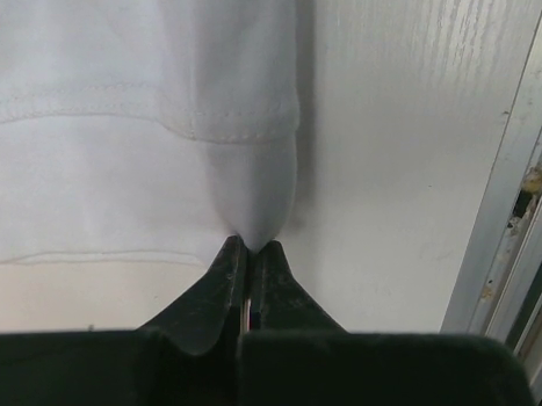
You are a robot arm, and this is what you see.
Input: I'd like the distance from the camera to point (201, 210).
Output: It's 16.3 centimeters away.
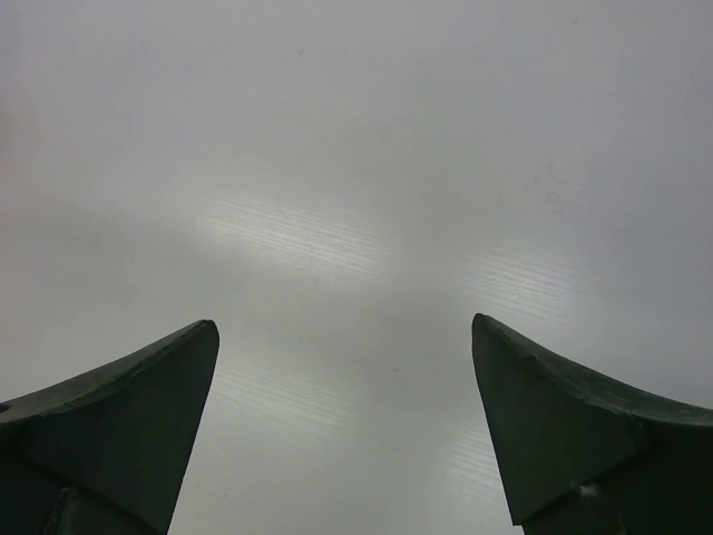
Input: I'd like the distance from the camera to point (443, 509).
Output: It's 35.9 centimeters away.
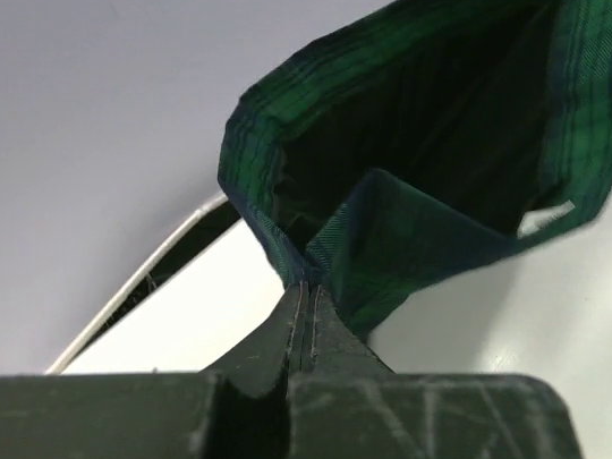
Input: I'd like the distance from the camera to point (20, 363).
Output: It's 60.7 centimeters away.
